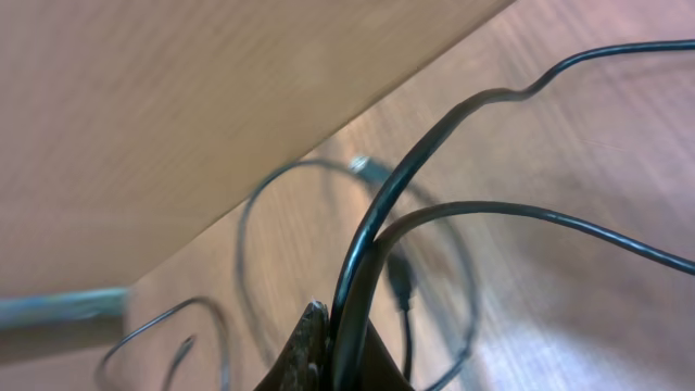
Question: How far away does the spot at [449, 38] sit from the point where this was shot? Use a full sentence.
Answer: In this image, the depth of the spot at [449, 38] is roughly 24.3 centimeters.

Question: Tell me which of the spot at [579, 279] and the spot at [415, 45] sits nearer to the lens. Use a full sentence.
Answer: Between the spot at [579, 279] and the spot at [415, 45], the lens is nearest to the spot at [579, 279].

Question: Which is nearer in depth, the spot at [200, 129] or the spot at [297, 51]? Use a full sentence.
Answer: In the depth comparison of the spot at [200, 129] and the spot at [297, 51], the closer one is the spot at [297, 51].

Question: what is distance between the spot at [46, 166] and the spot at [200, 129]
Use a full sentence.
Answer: The 3D distance between the spot at [46, 166] and the spot at [200, 129] comes to 9.6 centimeters.

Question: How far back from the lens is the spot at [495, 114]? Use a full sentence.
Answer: The spot at [495, 114] appears at a camera distance of 22.5 centimeters.

